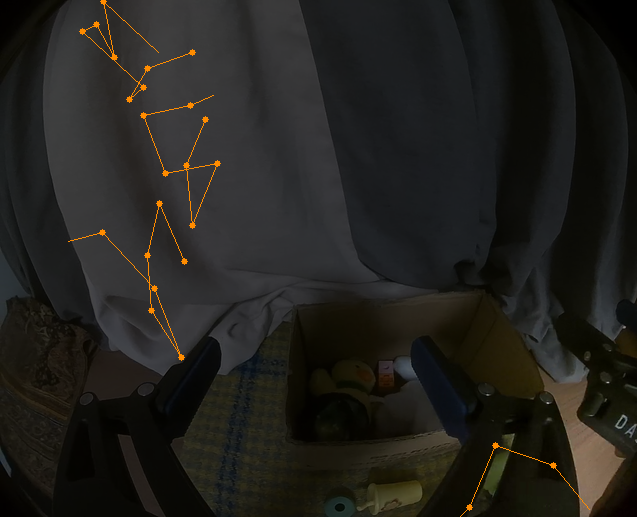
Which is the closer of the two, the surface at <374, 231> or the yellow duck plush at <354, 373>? the yellow duck plush at <354, 373>
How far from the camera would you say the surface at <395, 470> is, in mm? about 212 millimetres
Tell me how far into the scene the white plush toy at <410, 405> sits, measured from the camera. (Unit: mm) about 233 millimetres
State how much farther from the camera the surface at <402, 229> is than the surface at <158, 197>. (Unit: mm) about 79 millimetres
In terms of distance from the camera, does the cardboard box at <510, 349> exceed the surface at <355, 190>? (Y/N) N
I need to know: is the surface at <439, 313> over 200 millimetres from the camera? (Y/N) Y
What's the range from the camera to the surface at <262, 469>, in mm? about 227 millimetres
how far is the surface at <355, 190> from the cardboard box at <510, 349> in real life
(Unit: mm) about 282 millimetres
